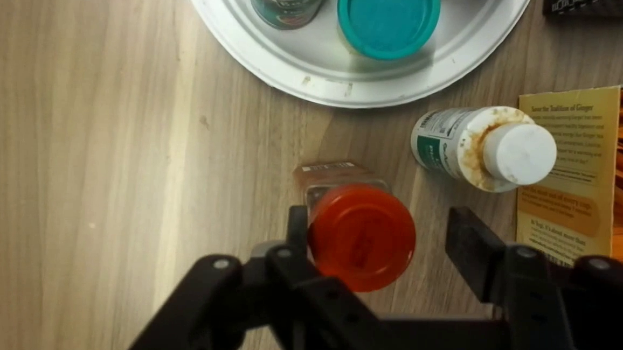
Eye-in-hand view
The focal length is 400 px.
<question>What's the distance to the teal-lidded tub at pixel column 389, row 14 from the camera position? (in inches) Just the number.</question>
<answer>7.8</answer>
<question>In three-dimensional space, how far apart are point column 171, row 145 and the teal-lidded tub at pixel column 389, row 14? (in inches) Just the number.</question>
<answer>6.1</answer>
<question>From where the camera stands, is point column 567, row 4 or point column 370, row 303 closer?</question>
<answer>point column 567, row 4</answer>
<question>Quick one: depth of point column 576, row 173? (in inches) Just the number.</question>
<answer>8.3</answer>
<question>What depth would a depth sensor at the camera report for point column 83, row 300? (in inches) Just the number.</question>
<answer>10.5</answer>
<question>How far away does point column 512, row 198 sit from the point where this was shot? (in inches) Just the number.</question>
<answer>10.6</answer>
<question>what's the real distance point column 83, row 300 to point column 576, row 173
(in inches) Just the number.</question>
<answer>12.3</answer>
